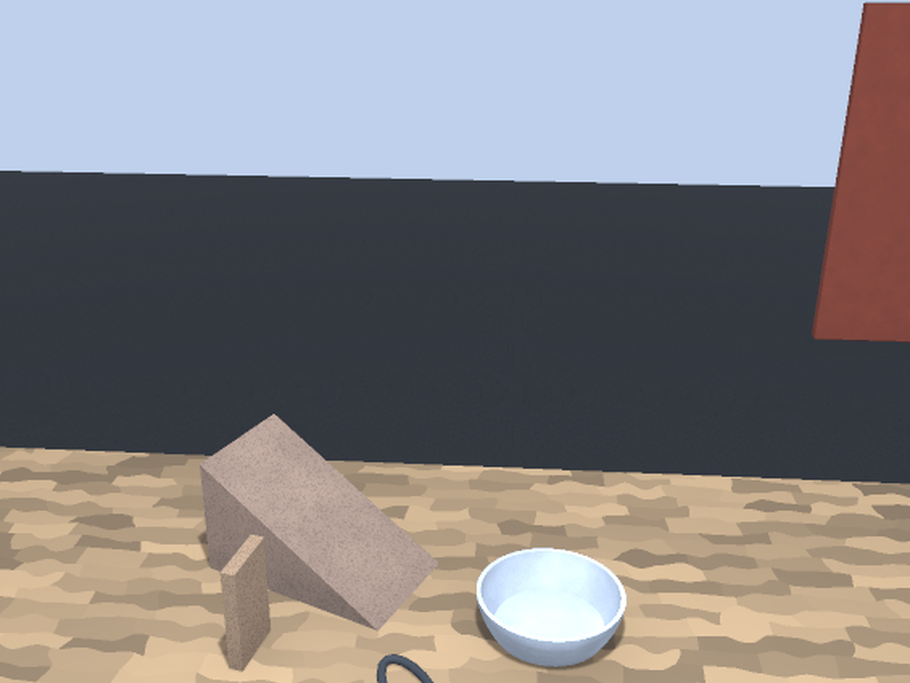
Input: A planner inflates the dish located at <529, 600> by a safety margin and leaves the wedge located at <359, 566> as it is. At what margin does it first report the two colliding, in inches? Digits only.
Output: 2.4
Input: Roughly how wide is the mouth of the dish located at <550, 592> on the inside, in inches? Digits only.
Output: 4.0
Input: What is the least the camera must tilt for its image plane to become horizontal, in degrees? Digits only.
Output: 66
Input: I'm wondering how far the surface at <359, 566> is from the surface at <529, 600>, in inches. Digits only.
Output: 5.2
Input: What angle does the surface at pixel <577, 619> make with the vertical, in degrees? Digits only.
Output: 90
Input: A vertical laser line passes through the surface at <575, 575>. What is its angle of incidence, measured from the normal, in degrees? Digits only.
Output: 69
